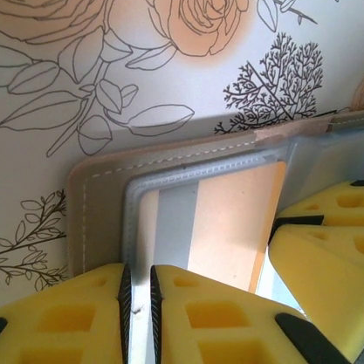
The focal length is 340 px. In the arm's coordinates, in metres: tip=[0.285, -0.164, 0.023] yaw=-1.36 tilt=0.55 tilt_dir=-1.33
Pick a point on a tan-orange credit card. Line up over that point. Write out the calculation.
Tan-orange credit card: pixel (232, 215)
Going straight down, the gripper lands at: (135, 273)
Error right in the image ≈ 0.035 m
Error up in the image ≈ 0.007 m
Image right, in the arm's axes = (cos(yaw), sin(yaw)) = (cos(-1.36), sin(-1.36)) = (0.209, -0.978)
Image up, in the arm's axes = (-sin(yaw), cos(yaw)) = (0.978, 0.209)
Move = error right × image right + error up × image up = 0.035 × (0.209, -0.978) + 0.007 × (0.978, 0.209) = (0.014, -0.033) m
Goal = tip + move = (0.285, -0.164) + (0.014, -0.033) = (0.299, -0.197) m
Length of the move = √(0.014² + (-0.033)²) = 0.036 m
Lined up to begin with (within 0.02 m)? 0.036 ≥ 0.02, so no
